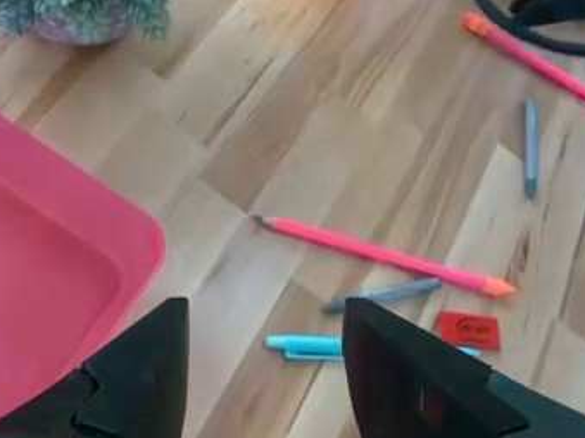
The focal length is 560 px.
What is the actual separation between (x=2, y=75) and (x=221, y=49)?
0.144m

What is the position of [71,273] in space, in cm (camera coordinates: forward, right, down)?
(29.8, -12.3, 3.0)

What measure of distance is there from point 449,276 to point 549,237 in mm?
104

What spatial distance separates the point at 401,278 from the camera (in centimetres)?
38.0

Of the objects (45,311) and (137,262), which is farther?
(137,262)

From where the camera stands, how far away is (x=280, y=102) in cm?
38.9

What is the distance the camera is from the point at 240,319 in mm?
327

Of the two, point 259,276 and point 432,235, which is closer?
point 259,276

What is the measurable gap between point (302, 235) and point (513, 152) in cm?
20.1

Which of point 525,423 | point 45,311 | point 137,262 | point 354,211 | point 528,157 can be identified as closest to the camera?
point 525,423

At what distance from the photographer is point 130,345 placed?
0.078 meters

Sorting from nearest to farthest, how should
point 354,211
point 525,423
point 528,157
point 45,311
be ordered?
point 525,423 < point 45,311 < point 354,211 < point 528,157

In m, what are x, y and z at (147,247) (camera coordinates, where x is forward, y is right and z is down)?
(0.282, -0.075, 0.015)

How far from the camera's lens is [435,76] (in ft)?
1.486

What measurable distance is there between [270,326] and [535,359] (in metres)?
0.193

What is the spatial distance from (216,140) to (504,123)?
9.47 inches

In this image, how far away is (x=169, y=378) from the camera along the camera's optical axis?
78 millimetres

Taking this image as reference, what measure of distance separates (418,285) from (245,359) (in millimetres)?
129

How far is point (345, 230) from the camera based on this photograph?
1.233 feet

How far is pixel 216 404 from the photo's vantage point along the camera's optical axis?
306 millimetres

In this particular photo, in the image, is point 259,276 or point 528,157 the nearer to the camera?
point 259,276

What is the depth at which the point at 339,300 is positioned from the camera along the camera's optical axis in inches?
14.02

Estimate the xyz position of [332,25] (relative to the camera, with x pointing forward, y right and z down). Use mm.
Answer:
(430, 29, -146)
